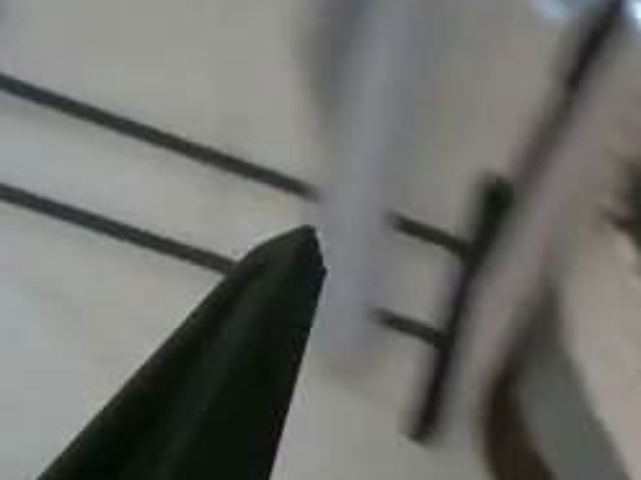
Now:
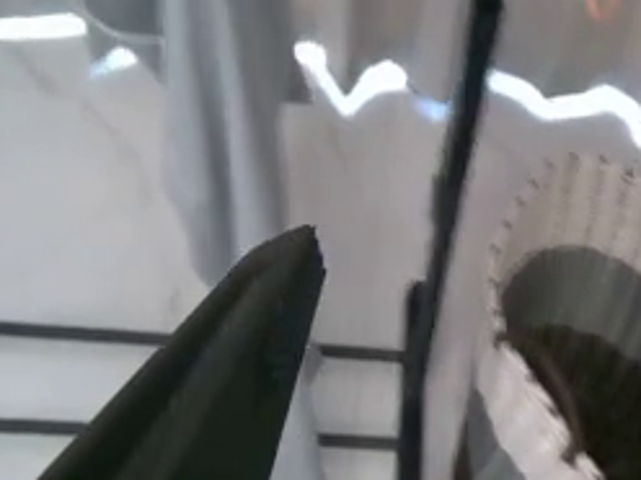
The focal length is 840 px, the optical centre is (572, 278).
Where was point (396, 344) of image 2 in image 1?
[461, 234]
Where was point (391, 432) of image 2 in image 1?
[429, 321]
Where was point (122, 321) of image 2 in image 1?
[179, 126]
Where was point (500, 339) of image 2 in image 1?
[613, 224]
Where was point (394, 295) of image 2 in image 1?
[465, 181]
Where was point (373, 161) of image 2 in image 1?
[474, 40]
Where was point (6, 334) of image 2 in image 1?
[47, 105]
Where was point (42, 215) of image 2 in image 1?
out of view
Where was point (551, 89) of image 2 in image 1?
out of view
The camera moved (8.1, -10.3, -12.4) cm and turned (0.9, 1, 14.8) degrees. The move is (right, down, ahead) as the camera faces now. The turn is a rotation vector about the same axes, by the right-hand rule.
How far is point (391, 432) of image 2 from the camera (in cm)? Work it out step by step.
In image 1: (429, 321)
Lens distortion: small
With the camera's turn undone = (429, 321) rotated by (-0.9, -1, -14.8) degrees = (431, 371)
Disparity in y = 371 - 432 = -61 px
Pixels from centre = 371 - 278 = 93 px
Depth = (focal length × move down - pixels from centre × move ahead) / disparity = (840 × (-10.3) - 93 × (-12.4)) / (-61) = (-8652 - (-1153.2)) / (-61) = -7498.8 / (-61) = 122.9 cm
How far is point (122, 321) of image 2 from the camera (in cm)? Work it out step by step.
In image 1: (179, 126)
Lens distortion: small
With the camera's turn undone = (179, 126) rotated by (-0.9, -1, -14.8) degrees = (137, 246)
Disparity in y = 246 - 321 = -75 px
Pixels from centre = 246 - 278 = -32 px
Depth = (focal length × move down - pixels from centre × move ahead) / disparity = (840 × (-10.3) - (-32) × (-12.4)) / (-75) = (-8652 - 396.8) / (-75) = -9048.8 / (-75) = 120.7 cm
